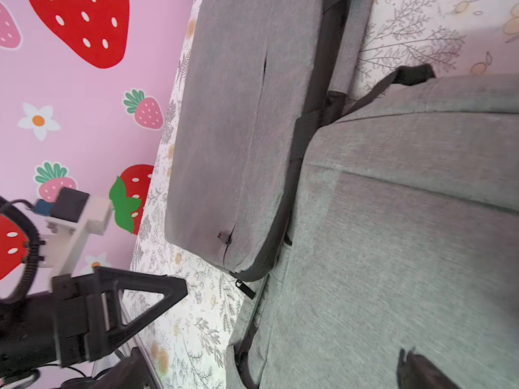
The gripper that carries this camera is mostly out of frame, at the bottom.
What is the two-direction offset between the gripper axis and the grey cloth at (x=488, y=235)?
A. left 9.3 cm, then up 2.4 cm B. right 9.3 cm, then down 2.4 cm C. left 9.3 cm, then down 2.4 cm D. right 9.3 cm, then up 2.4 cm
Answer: D. right 9.3 cm, then up 2.4 cm
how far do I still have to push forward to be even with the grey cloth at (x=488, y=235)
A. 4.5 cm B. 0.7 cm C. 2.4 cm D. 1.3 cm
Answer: A. 4.5 cm
